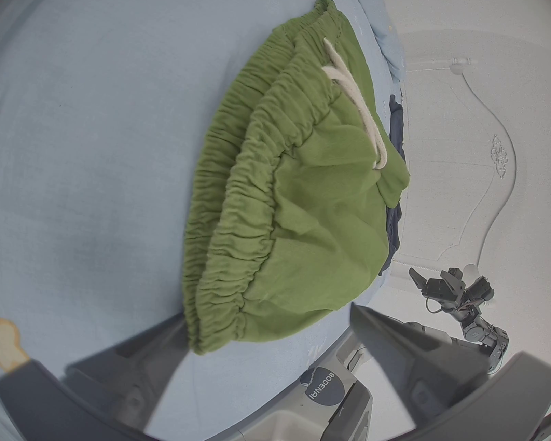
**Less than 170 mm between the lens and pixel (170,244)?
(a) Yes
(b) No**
(a) Yes

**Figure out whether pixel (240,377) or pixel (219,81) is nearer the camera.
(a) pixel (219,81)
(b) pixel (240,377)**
(a) pixel (219,81)

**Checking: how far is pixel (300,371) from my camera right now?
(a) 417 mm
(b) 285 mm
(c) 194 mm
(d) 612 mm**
(c) 194 mm

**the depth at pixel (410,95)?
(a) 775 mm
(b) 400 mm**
(a) 775 mm

